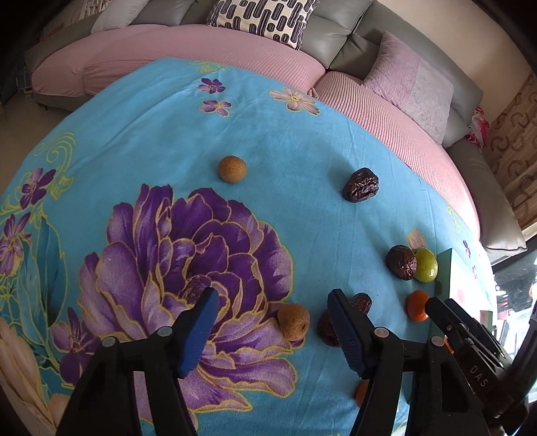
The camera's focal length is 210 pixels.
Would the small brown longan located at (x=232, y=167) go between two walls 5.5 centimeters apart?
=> Yes
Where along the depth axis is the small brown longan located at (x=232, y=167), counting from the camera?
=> 16.9 centimeters
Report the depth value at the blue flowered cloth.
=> 12.9 centimeters
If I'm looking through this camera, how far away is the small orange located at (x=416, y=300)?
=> 17.9 centimeters
